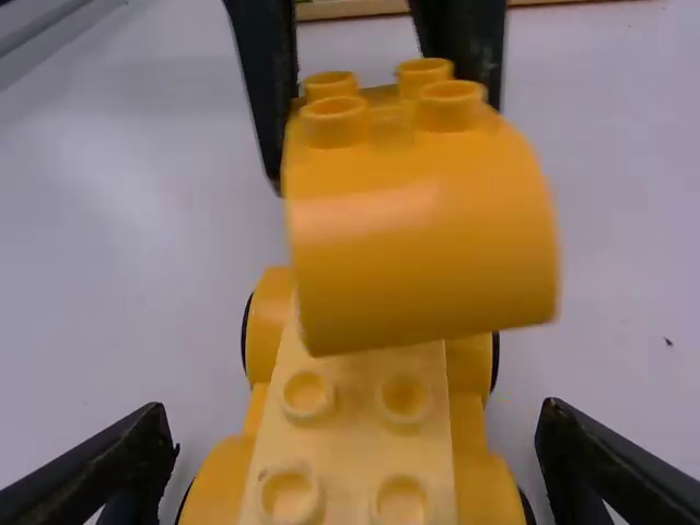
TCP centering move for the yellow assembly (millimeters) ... 7 right, 58 up
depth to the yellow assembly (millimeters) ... 50
